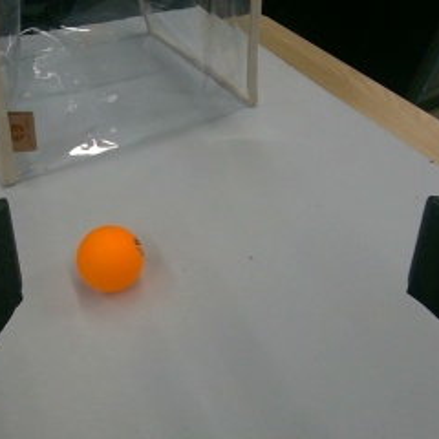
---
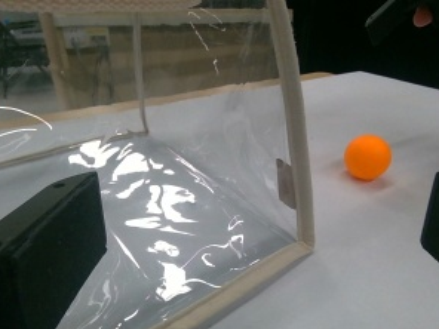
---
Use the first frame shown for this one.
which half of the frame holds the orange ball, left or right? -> left
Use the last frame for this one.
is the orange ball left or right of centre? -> right
